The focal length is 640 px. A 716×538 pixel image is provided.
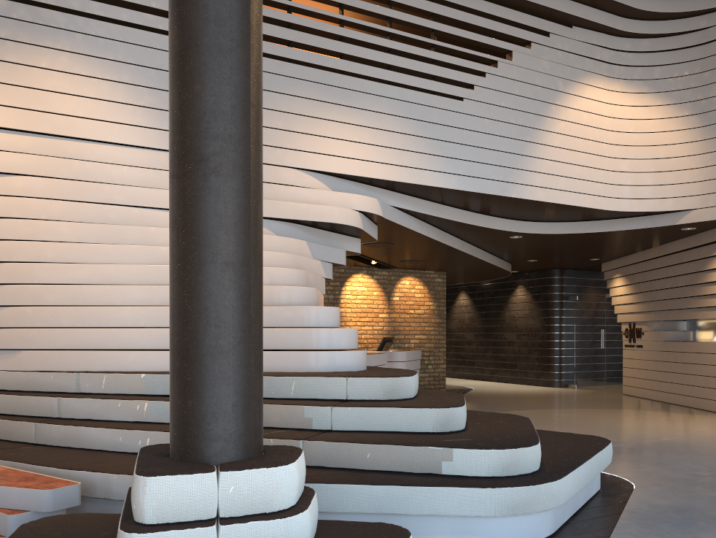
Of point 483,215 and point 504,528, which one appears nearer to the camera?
point 504,528

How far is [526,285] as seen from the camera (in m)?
15.4

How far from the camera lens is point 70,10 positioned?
18.9 ft

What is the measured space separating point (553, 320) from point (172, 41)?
13194mm

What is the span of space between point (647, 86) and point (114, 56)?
6915 millimetres

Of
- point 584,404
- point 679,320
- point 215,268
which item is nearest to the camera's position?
point 215,268

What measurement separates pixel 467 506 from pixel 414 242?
6201 mm

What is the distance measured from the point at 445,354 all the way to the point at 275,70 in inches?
326

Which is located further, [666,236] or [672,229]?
[666,236]

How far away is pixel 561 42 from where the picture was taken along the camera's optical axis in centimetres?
865

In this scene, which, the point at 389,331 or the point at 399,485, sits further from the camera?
the point at 389,331

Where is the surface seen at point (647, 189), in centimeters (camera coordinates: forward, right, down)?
(898, 395, -107)

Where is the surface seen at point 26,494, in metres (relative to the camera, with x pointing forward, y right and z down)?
(3.38, -1.80, 1.22)

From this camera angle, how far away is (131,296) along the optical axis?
17.5 ft

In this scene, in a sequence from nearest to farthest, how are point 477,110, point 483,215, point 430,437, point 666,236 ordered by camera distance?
point 430,437, point 477,110, point 483,215, point 666,236

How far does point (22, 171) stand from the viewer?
5.41 m

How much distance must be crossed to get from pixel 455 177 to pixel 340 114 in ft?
5.15

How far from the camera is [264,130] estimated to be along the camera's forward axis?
6.49 metres

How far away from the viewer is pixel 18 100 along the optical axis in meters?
5.45

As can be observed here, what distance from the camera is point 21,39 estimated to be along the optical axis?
5.52 m

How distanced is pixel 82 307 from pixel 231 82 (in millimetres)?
3376

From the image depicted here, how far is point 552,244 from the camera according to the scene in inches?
429

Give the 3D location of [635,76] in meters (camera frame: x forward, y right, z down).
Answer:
(9.14, 3.79, -2.60)
